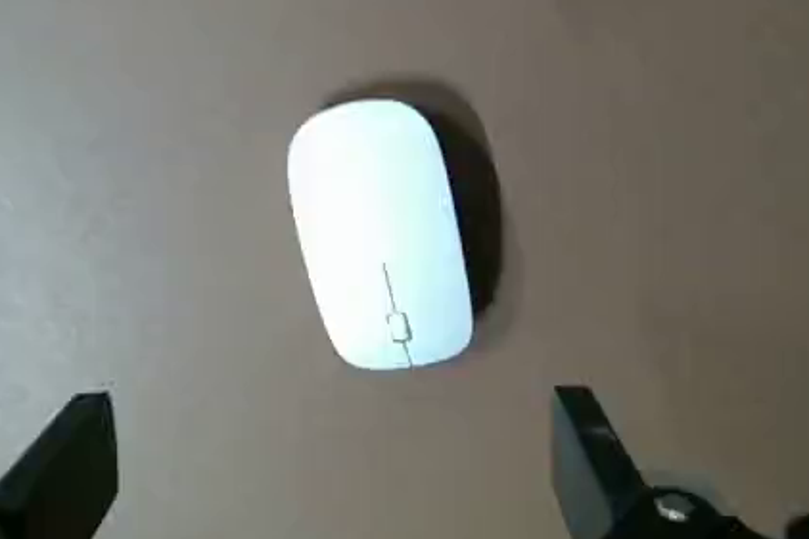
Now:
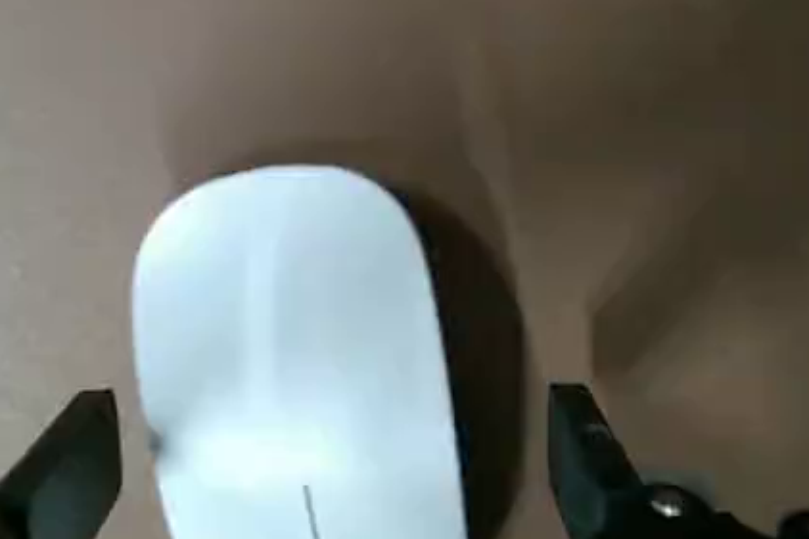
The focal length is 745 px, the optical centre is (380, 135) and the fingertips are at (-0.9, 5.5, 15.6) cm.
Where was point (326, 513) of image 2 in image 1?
[395, 276]
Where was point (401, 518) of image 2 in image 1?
[435, 293]
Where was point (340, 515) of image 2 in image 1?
[402, 281]
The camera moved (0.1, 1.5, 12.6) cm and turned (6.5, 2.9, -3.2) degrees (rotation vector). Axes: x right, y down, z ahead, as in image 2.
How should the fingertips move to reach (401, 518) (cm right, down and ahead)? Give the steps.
In image 1: (435, 293)
Lens distortion: small
Without the rotation = (435, 293) rotated by (-6.5, -2.9, 3.2) degrees = (387, 385)
Parallax in y = 385 - 518 = -133 px
Pixels from centre = 385 - 135 = 250 px
Depth = (focal length * move down - pixels from centre * move ahead) / parallax = (745 * 1.5 - 250 * 12.6) / (-133) = (1117.5 - 3150) / (-133) = -2032.5 / (-133) = 15.3 cm
Right of the camera = (x - centre x) * depth / focal length = (401 - 380) * 15.3 / 745 = 0.4 cm
Down from the camera = (y - centre y) * depth / focal length = (518 - 135) * 15.3 / 745 = 7.9 cm
From the fingertips = (right, down, depth) - fingertips = (0.4, 7.9, 15.3) - (-0.9, 5.5, 15.6) = (1.3, 2.4, -0.3) cm
Between the fingers? no
